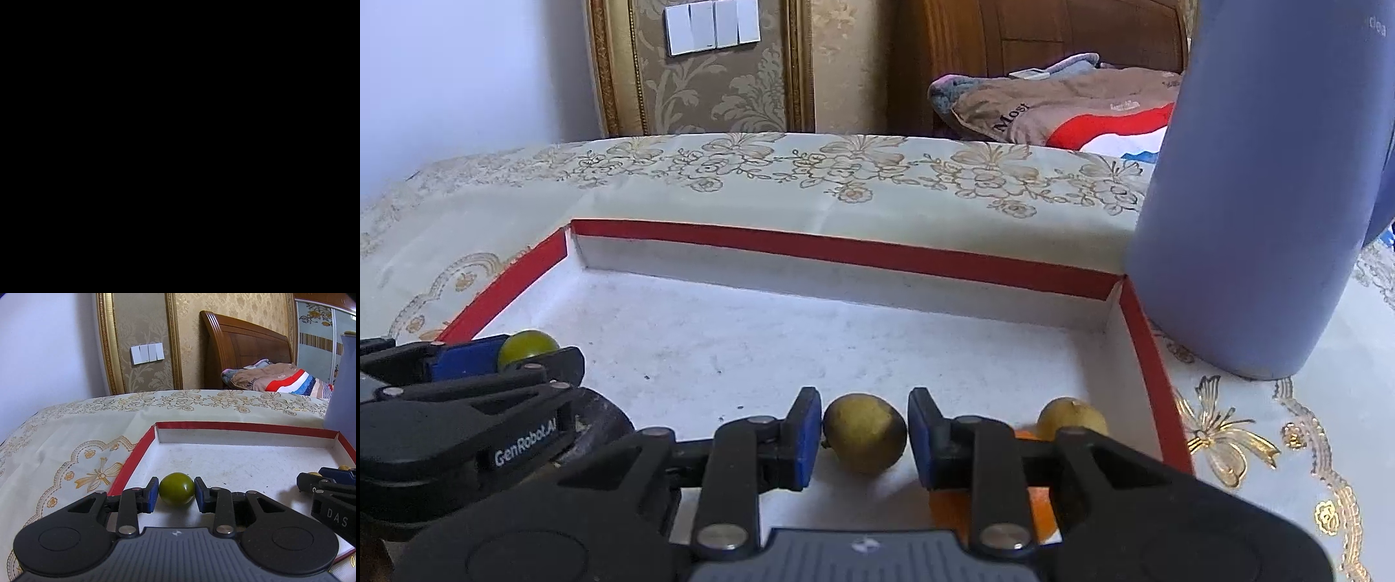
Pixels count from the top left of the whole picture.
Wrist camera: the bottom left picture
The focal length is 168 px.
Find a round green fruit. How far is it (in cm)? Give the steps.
Location: (177, 488)
Edge pixels: (176, 472), (176, 506)
Size in pixels = 506 - 472 = 34 px
Real size: about 3.0 cm
Distance from the camera = focal length * real size / size in pixels = 168 * 3.0 / 34 = 14.8 cm
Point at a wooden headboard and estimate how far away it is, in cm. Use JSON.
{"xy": [244, 346], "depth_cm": 107.8}
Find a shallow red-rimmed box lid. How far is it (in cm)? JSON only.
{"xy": [133, 457], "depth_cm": 18.7}
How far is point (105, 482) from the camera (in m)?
0.19
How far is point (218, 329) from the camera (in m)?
0.88
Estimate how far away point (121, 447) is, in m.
0.25
